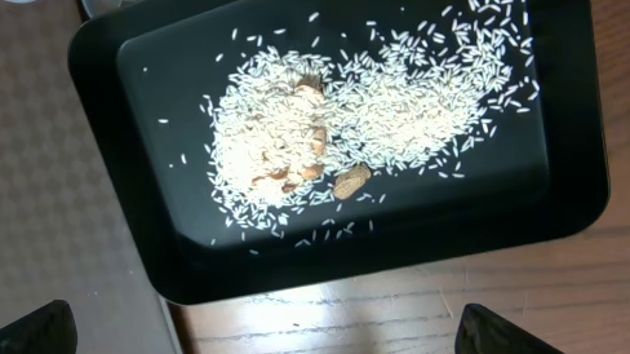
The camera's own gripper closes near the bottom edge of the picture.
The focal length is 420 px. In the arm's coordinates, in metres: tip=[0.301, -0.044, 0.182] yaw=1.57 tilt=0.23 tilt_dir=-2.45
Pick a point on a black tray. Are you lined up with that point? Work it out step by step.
Black tray: at (532, 198)
Spot straight below the gripper: (304, 170)
Gap right in the image ≈ 0.142 m
Gap up in the image ≈ -0.013 m
Image right, in the arm's axes = (cos(yaw), sin(yaw)) = (cos(1.57), sin(1.57)) = (0.001, 1.000)
Image up, in the arm's axes = (-sin(yaw), cos(yaw)) = (-1.000, 0.001)
Move = gap right × image right + gap up × image up = 0.142 × (0.001, 1.000) + (-0.013) × (-1.000, 0.001) = (0.013, 0.142) m
Goal = tip + move = (0.301, -0.044) + (0.013, 0.142) = (0.314, 0.098) m
Length of the move = √(0.013² + 0.142²) = 0.143 m
Lined up (within 0.02 m)? 0.143 ≥ 0.02, so no
